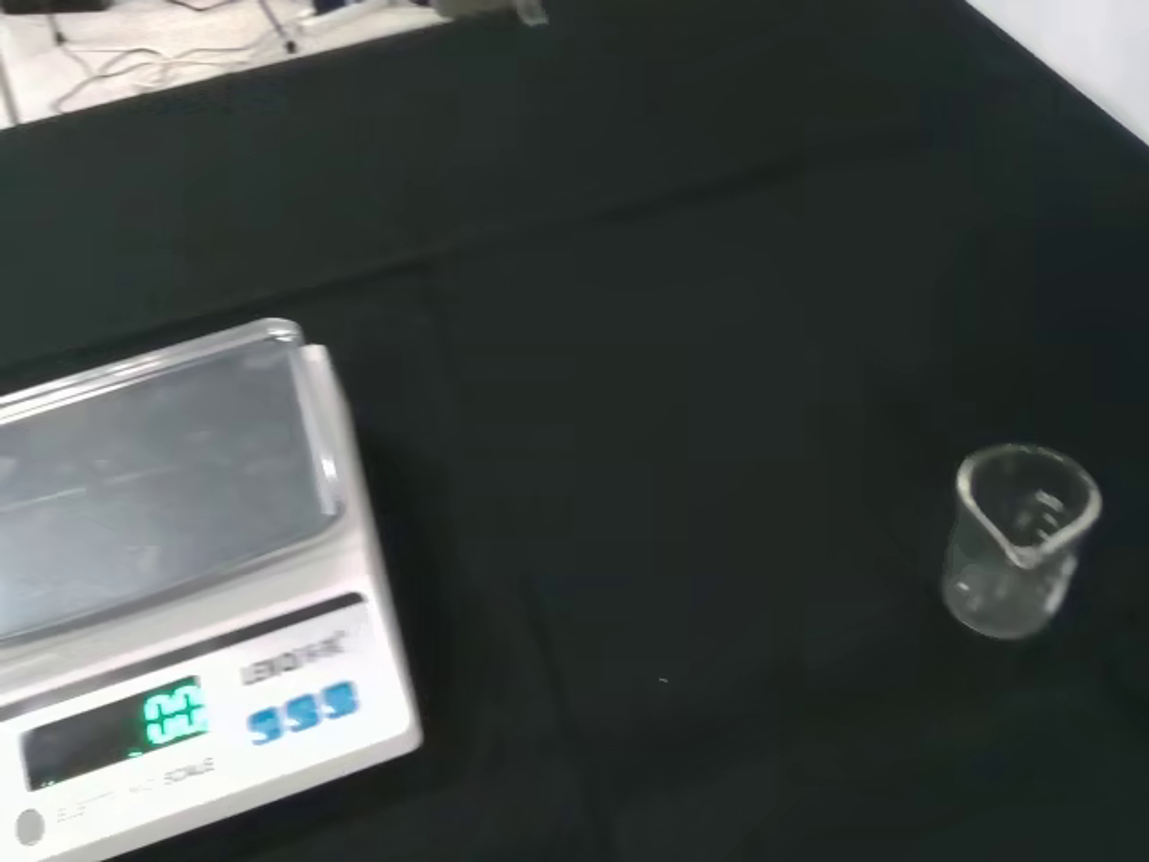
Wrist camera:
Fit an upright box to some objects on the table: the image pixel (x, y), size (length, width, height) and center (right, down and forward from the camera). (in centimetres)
- clear glass beaker: [1026, 512]; [6.1, 5.3, 8.0]; [19.0, 5.1, 48.0] cm

